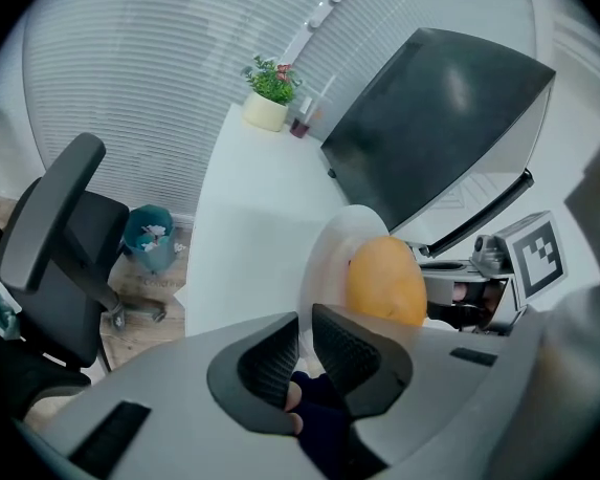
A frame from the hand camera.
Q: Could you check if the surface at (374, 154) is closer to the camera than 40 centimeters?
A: yes
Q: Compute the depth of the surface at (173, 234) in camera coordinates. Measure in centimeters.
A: Somewhere near 61.8 centimeters.
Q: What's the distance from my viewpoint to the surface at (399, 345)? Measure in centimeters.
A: 5.3 centimeters.
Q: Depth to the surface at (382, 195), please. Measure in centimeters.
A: Depth: 25.9 centimeters.
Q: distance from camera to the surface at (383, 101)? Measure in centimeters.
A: The depth is 24.3 centimeters.
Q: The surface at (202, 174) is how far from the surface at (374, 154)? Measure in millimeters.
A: About 672 millimeters.
